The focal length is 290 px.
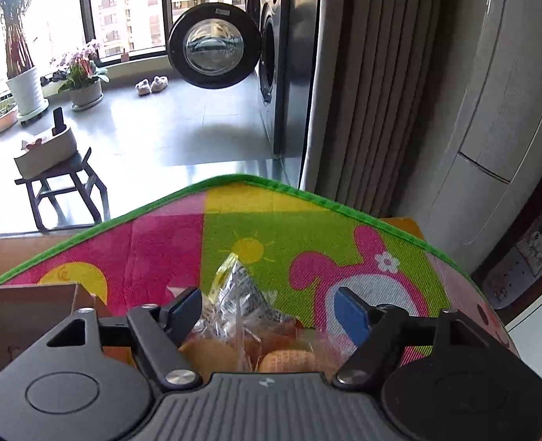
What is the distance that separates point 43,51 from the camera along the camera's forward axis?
5.224ft

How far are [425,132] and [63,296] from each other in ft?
2.530

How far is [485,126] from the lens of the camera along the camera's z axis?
0.441m

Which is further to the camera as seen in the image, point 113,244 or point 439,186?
point 439,186

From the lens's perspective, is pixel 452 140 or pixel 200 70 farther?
pixel 200 70

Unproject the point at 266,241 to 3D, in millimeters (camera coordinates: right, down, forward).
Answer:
(-3, 16, 233)

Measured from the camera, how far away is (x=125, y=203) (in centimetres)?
106.4

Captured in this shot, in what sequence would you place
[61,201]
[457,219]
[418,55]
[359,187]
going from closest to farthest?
[418,55] → [457,219] → [359,187] → [61,201]

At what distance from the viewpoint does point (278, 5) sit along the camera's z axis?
2.672 feet

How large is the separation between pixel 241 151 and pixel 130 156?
554 millimetres

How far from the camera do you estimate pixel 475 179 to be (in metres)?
0.507

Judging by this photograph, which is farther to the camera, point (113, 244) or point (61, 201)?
point (61, 201)

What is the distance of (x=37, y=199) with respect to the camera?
0.882 metres

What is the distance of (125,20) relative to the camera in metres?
1.732

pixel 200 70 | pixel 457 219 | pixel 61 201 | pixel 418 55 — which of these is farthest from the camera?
pixel 200 70

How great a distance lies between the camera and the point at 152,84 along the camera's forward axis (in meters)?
1.820

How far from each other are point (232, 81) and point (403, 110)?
110.5 centimetres

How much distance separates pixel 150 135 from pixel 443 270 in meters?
1.527

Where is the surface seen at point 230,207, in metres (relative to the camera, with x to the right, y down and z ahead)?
(-0.036, -0.012, 0.259)

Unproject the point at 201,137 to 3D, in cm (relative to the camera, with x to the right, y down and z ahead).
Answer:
(-35.1, -41.7, 140.2)

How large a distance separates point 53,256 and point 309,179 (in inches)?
25.87

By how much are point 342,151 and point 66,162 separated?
2.935ft

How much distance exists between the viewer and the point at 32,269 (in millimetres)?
199
